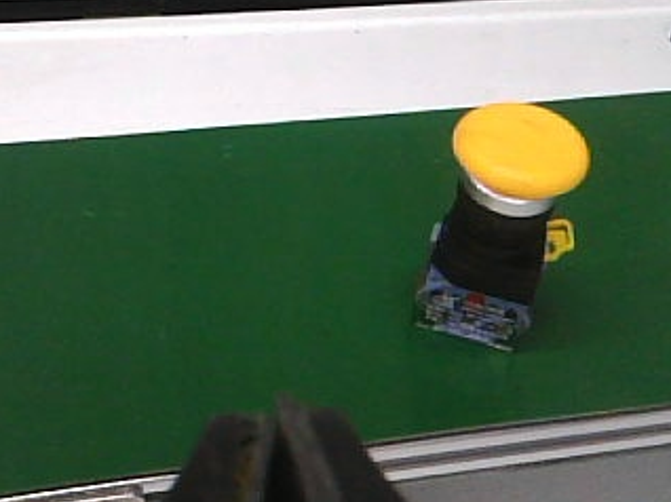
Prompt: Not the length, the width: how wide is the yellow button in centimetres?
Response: 3.7

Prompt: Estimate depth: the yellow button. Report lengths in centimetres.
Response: 29.5

